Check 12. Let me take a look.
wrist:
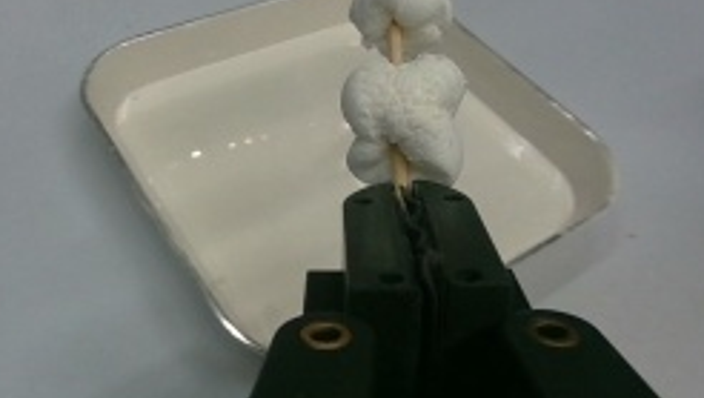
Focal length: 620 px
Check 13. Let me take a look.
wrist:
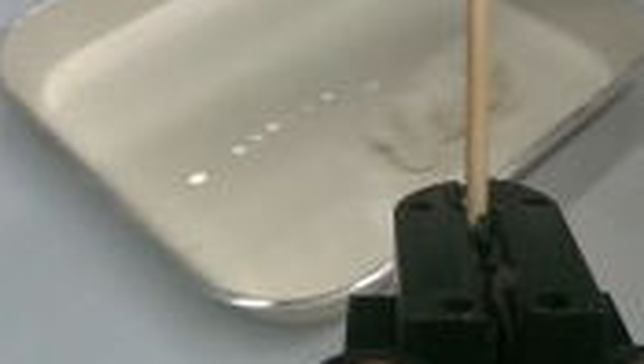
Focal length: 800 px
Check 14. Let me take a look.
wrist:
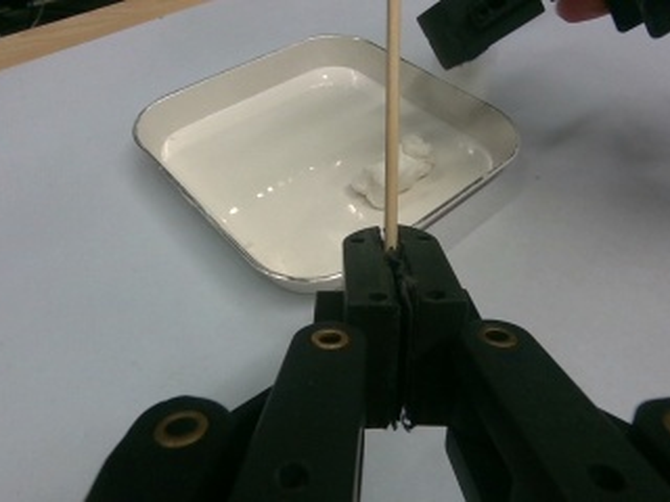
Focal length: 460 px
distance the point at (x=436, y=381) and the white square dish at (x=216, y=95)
They're about 224 millimetres apart.
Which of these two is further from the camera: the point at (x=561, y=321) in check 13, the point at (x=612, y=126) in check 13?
The point at (x=612, y=126) in check 13 lies farther out.
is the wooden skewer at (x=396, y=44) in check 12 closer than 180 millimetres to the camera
Yes.
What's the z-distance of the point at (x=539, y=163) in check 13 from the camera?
It's about 210 millimetres away.
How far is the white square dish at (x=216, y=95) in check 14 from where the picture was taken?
256 millimetres, roughly.
